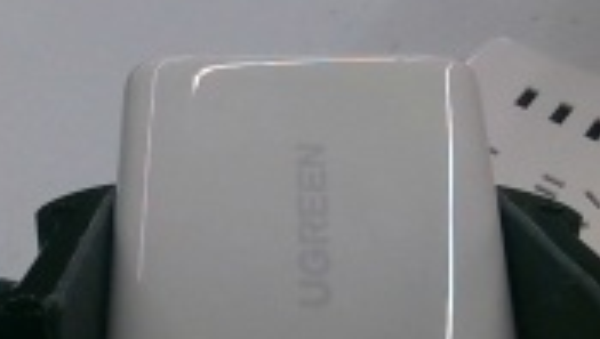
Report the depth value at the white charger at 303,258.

About 7.6 cm.

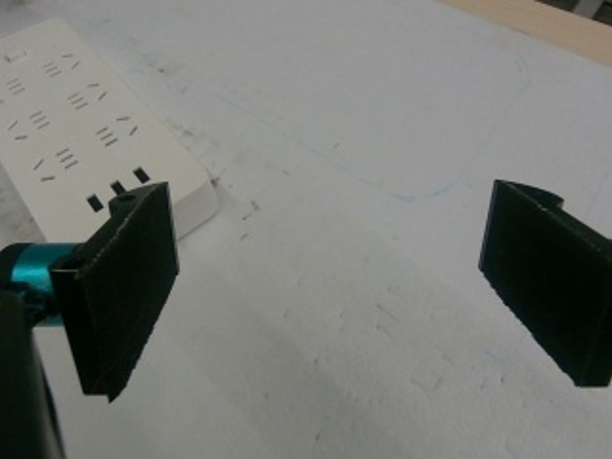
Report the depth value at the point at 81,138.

About 24.1 cm.

